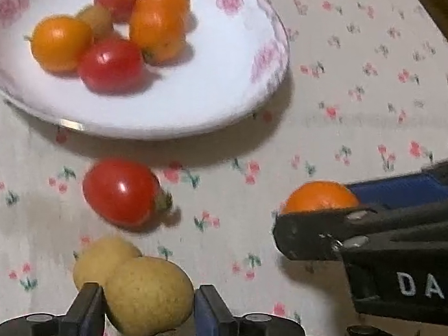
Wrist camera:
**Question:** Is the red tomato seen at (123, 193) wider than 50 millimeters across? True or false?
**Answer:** False.

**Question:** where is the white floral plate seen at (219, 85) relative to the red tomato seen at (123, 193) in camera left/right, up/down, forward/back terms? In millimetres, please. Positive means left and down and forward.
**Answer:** (-53, -64, 71)

